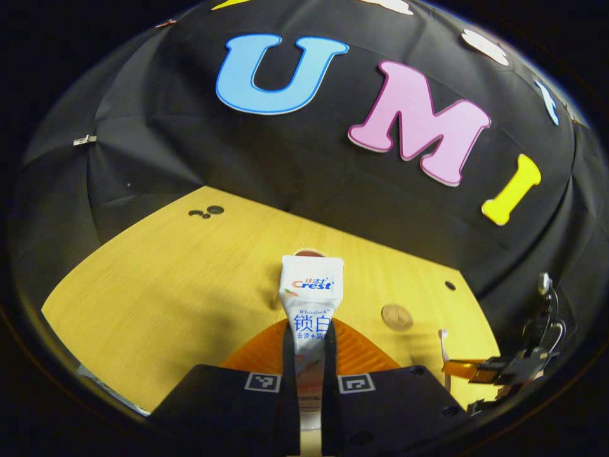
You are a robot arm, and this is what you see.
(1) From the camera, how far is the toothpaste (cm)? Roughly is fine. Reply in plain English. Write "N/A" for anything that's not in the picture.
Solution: From where the picture was taken, the toothpaste is about 13 centimetres away.
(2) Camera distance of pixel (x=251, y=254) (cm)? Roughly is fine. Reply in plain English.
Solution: The distance from the camera to pixel (x=251, y=254) is 46 centimetres.
